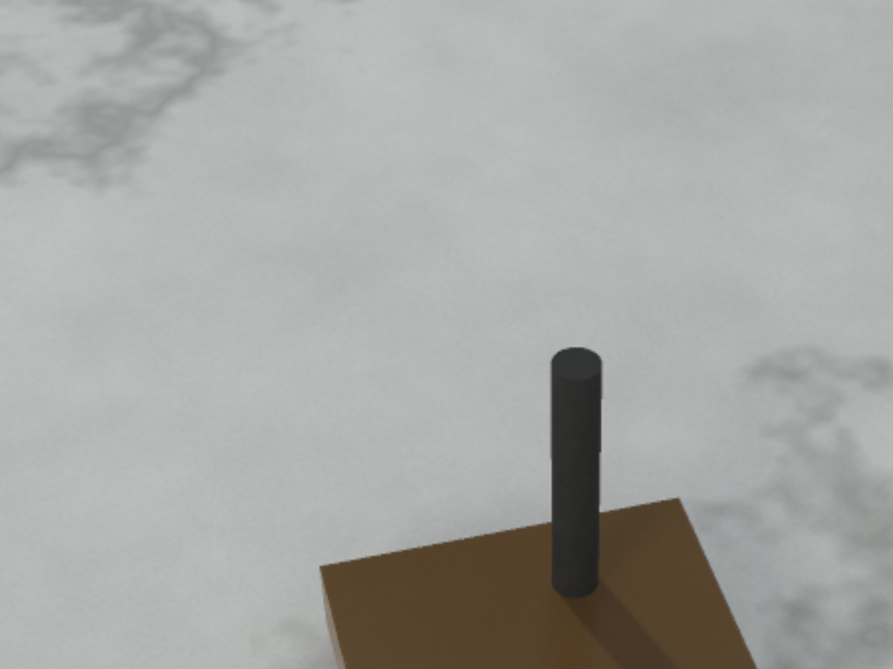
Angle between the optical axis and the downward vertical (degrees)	51
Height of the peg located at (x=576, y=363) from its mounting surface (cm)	4
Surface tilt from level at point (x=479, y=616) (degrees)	0
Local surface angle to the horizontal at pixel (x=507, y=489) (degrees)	0
